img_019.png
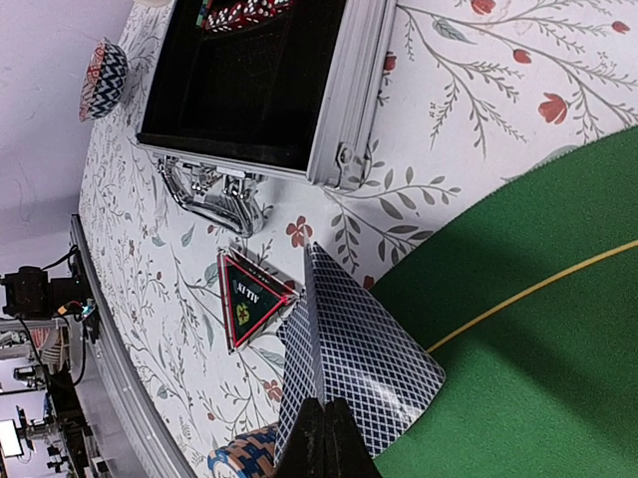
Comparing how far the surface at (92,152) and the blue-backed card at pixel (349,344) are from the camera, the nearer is the blue-backed card at pixel (349,344).
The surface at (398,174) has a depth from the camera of 13.7 centimetres.
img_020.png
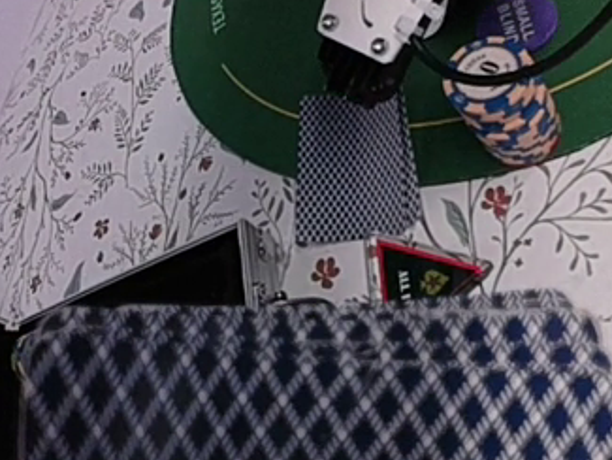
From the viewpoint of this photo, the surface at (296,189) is 34.0 centimetres away.
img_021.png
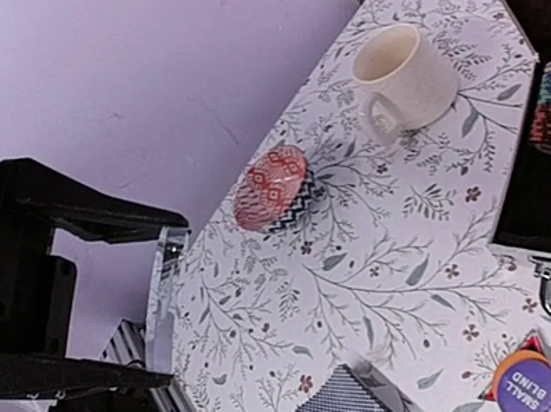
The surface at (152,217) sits 19.2 centimetres from the camera.
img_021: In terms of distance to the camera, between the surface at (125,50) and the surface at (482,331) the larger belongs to the surface at (125,50).
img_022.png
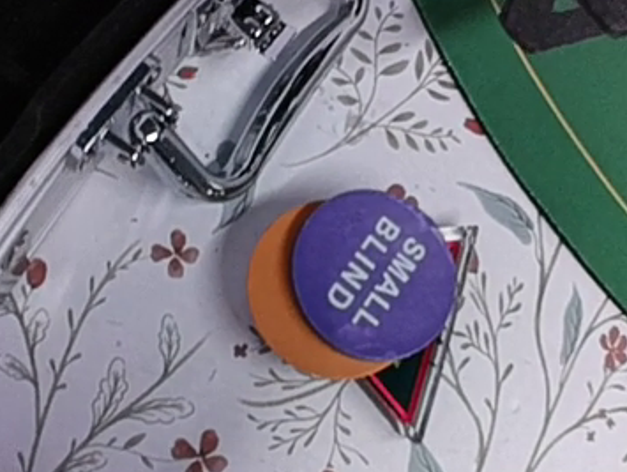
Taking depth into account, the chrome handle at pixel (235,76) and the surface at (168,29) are 4.0 centimetres apart.
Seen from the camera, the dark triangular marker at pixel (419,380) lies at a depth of 16.6 centimetres.
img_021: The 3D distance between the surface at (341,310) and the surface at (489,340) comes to 16.5 centimetres.
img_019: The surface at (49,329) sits 68.9 centimetres from the camera.
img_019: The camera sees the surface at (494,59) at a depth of 10.8 centimetres.
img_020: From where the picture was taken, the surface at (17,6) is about 66.0 centimetres away.
